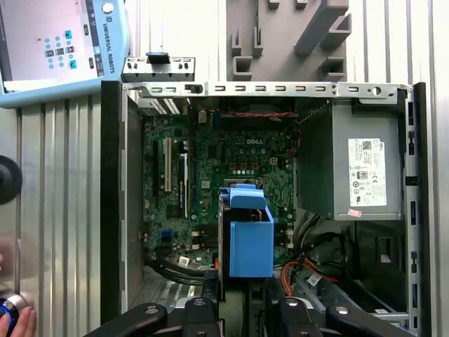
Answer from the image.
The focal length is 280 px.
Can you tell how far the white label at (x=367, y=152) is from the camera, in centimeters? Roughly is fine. Maybe 32cm.
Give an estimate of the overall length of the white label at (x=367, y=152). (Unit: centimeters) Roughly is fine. That's around 8cm.
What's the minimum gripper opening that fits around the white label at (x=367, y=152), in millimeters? 41mm
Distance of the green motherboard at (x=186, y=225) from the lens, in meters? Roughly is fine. 0.45m.
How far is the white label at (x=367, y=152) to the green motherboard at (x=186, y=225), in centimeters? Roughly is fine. I'd say 28cm.
